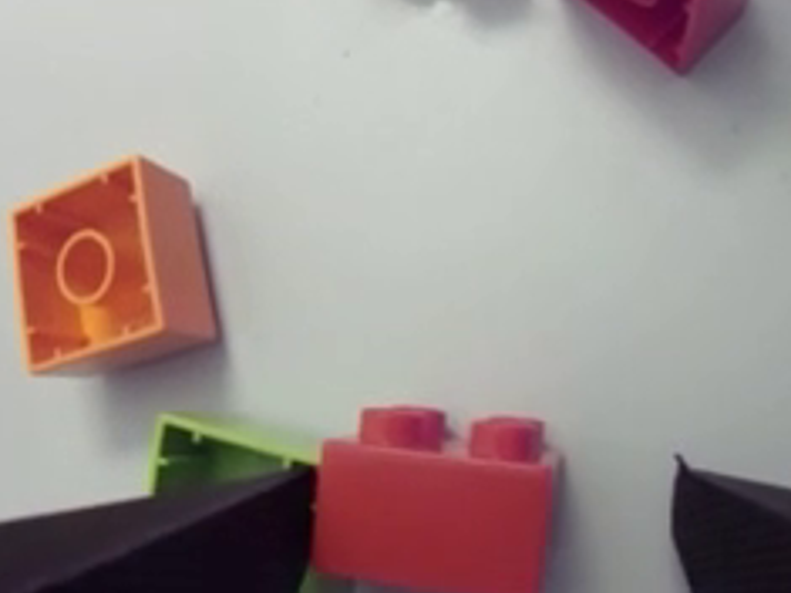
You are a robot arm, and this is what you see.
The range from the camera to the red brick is 0.10 meters.
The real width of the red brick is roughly 0.03 meters.
